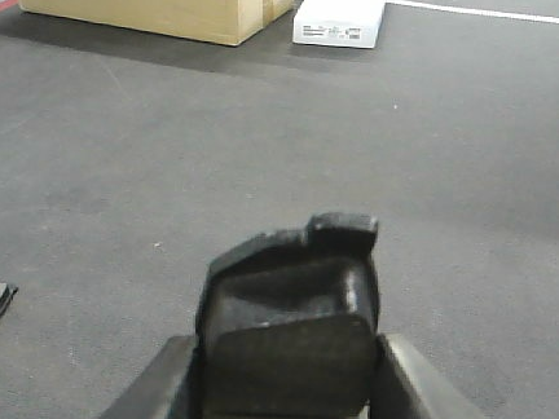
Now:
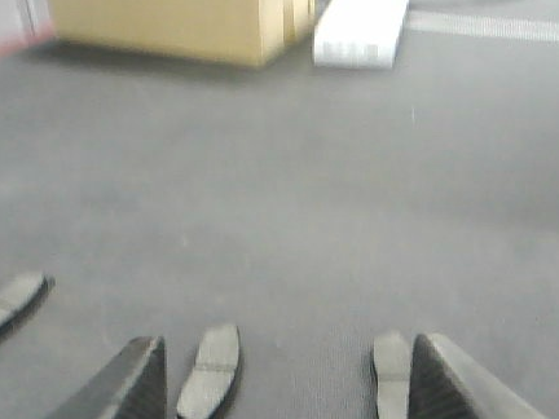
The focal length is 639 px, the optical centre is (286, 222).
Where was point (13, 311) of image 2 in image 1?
out of view
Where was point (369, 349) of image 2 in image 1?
hidden
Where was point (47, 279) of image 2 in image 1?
[9, 289]
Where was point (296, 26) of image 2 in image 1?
[276, 2]
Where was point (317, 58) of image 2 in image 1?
[297, 37]
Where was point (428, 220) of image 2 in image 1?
[411, 223]
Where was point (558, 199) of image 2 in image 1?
[542, 201]
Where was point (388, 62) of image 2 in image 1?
[370, 42]
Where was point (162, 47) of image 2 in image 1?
[134, 22]
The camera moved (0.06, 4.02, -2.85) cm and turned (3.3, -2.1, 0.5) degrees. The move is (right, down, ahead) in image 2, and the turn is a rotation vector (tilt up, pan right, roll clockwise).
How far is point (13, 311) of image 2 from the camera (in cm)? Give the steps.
In image 1: out of view, so can't triangulate
Depth by eye ≈ 54.9 cm
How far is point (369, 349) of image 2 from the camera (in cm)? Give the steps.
In image 1: hidden, so can't triangulate
Depth by eye ≈ 51.8 cm
